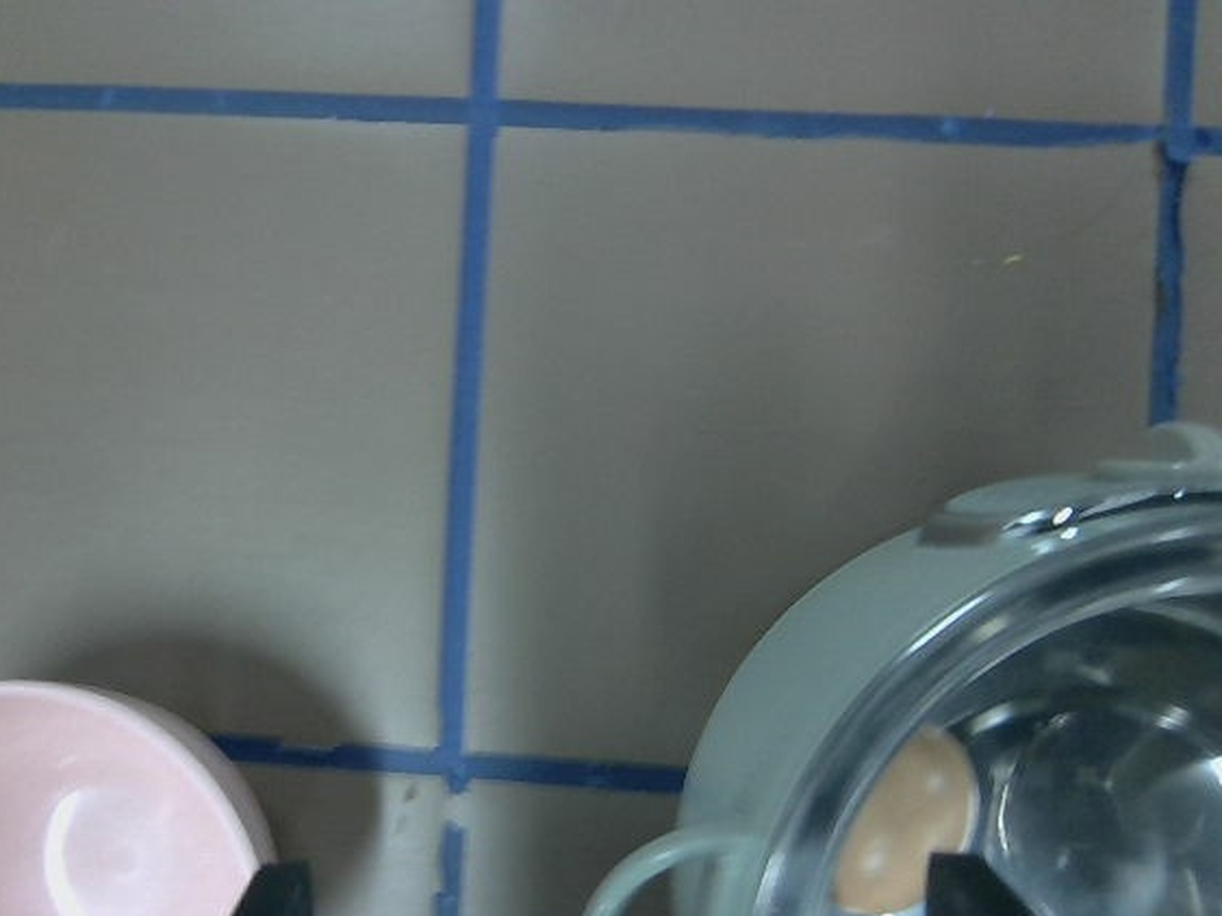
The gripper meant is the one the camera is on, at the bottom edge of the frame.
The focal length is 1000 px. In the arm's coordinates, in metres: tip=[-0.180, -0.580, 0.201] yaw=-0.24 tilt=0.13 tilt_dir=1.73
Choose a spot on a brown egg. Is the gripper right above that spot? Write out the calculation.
Brown egg: at (921, 804)
Going straight down, the gripper lands at: (597, 691)
Error right in the image ≈ 0.092 m
Error up in the image ≈ -0.021 m
Image right, in the arm's axes = (cos(yaw), sin(yaw)) = (cos(-0.24), sin(-0.24)) = (0.971, -0.238)
Image up, in the arm's axes = (-sin(yaw), cos(yaw)) = (0.238, 0.971)
Move = error right × image right + error up × image up = 0.092 × (0.971, -0.238) + (-0.021) × (0.238, 0.971) = (0.084, -0.042) m
Goal = tip + move = (-0.180, -0.580) + (0.084, -0.042) = (-0.096, -0.622) m
Length of the move = √(0.084² + (-0.042)²) = 0.094 m
Lined up (within 0.02 m)? 0.094 ≥ 0.02, so no
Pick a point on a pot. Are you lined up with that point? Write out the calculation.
Pot: at (977, 721)
Going straight down, the gripper lands at: (597, 691)
Error right in the image ≈ 0.119 m
Error up in the image ≈ -0.003 m
Image right, in the arm's axes = (cos(yaw), sin(yaw)) = (cos(-0.24), sin(-0.24)) = (0.971, -0.238)
Image up, in the arm's axes = (-sin(yaw), cos(yaw)) = (0.238, 0.971)
Move = error right × image right + error up × image up = 0.119 × (0.971, -0.238) + (-0.003) × (0.238, 0.971) = (0.115, -0.031) m
Goal = tip + move = (-0.180, -0.580) + (0.115, -0.031) = (-0.065, -0.611) m
Length of the move = √(0.115² + (-0.031)²) = 0.119 m
Lined up (within 0.02 m)? 0.119 ≥ 0.02, so no
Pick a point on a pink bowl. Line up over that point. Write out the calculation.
Pink bowl: at (46, 845)
Going straight down, the gripper lands at: (597, 691)
Error right in the image ≈ -0.200 m
Error up in the image ≈ -0.054 m
Image right, in the arm's axes = (cos(yaw), sin(yaw)) = (cos(-0.24), sin(-0.24)) = (0.971, -0.238)
Image up, in the arm's axes = (-sin(yaw), cos(yaw)) = (0.238, 0.971)
Move = error right × image right + error up × image up = -0.200 × (0.971, -0.238) + (-0.054) × (0.238, 0.971) = (-0.207, -0.005) m
Goal = tip + move = (-0.180, -0.580) + (-0.207, -0.005) = (-0.387, -0.585) m
Length of the move = √((-0.207)² + (-0.005)²) = 0.207 m
Lined up to begin with (within 0.02 m)? 0.207 ≥ 0.02, so no
